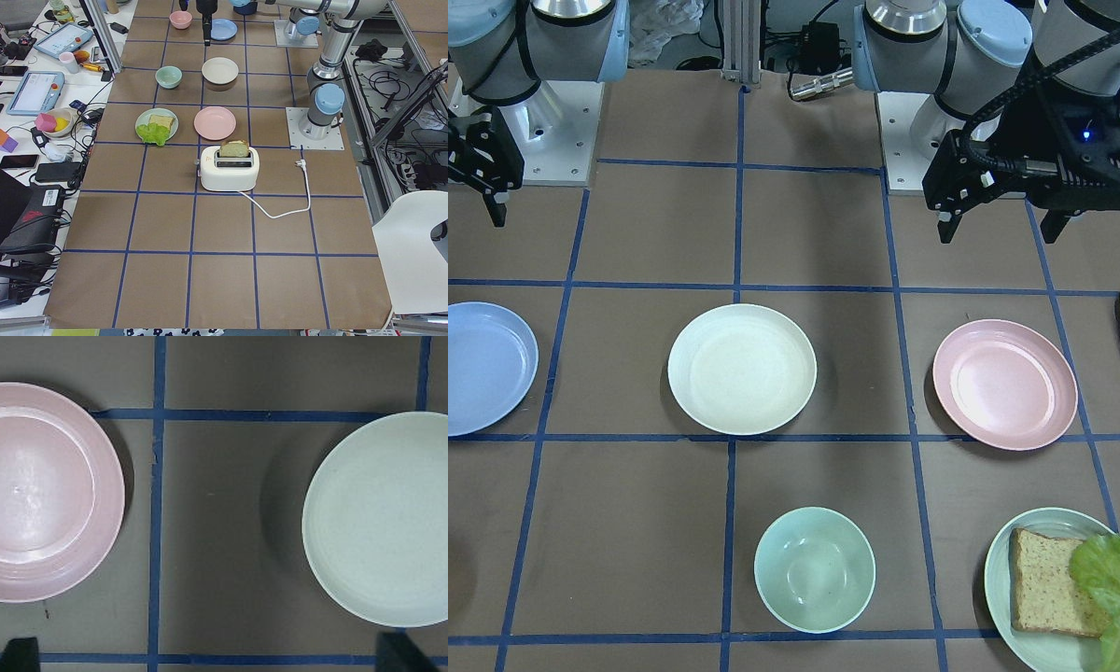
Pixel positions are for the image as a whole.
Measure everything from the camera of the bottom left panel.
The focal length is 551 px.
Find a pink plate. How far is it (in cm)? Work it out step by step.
Pixel: (11, 491)
Edge pixels: (12, 382), (12, 602)
Apparent span = 602 - 382 = 220 px
True span: about 20.4 cm
Distance from the camera = focal length * true span / apparent span = 551 * 20.4 / 220 = 51.1 cm
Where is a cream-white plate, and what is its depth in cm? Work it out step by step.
Pixel: (411, 519)
Edge pixels: (412, 412), (412, 627)
Apparent span = 627 - 412 = 215 px
True span: about 20.0 cm
Distance from the camera = focal length * true span / apparent span = 551 * 20.0 / 215 = 51.3 cm
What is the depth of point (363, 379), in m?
0.507
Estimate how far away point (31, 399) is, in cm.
49.2
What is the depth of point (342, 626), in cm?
53.8
